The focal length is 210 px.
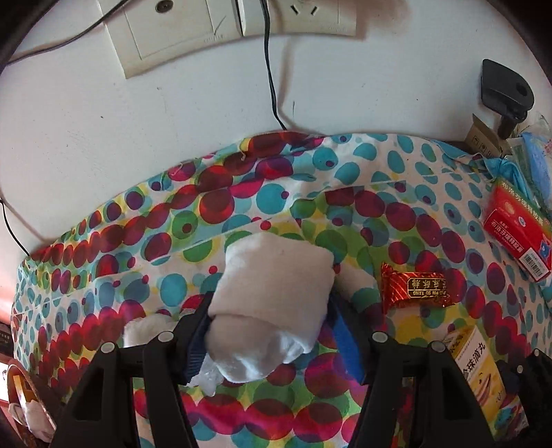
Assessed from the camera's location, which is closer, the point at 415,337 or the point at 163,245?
the point at 415,337

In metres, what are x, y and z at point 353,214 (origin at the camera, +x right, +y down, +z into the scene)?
(0.058, -0.017, 0.145)

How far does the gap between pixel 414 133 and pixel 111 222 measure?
35.5 cm

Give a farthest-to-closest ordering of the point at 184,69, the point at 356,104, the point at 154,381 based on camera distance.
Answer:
the point at 356,104, the point at 184,69, the point at 154,381

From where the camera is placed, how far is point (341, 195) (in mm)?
150

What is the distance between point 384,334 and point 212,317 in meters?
0.07

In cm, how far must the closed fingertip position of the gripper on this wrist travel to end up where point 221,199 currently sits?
8.6

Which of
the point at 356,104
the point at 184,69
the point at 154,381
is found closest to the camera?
the point at 154,381

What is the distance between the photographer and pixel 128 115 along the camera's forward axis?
11.6 cm

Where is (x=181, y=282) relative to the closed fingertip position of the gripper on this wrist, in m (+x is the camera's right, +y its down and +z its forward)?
(-0.065, -0.003, 0.010)

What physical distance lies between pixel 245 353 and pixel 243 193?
12.3cm

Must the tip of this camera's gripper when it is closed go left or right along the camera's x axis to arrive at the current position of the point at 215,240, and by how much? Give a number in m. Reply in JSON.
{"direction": "left", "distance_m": 0.042}

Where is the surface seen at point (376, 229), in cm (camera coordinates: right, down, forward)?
(7.8, -0.6, 14.5)

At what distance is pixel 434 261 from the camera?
0.419 ft

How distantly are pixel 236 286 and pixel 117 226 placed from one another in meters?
0.16

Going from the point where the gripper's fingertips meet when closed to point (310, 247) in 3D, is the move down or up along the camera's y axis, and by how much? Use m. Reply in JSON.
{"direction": "up", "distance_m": 0.030}

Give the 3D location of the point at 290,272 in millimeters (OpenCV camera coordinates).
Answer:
(8, 15, 92)

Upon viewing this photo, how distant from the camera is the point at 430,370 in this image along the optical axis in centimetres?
4.8

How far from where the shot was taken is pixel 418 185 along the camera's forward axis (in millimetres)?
162

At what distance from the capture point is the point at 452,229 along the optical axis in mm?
138

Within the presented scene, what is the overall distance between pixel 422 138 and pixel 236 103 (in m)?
0.21

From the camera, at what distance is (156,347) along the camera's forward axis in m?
0.06

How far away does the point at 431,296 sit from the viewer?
101mm

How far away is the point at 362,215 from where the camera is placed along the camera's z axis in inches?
5.86

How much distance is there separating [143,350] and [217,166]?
153 millimetres

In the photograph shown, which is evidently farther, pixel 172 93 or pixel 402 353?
pixel 172 93

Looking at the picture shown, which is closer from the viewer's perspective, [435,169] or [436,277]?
[436,277]
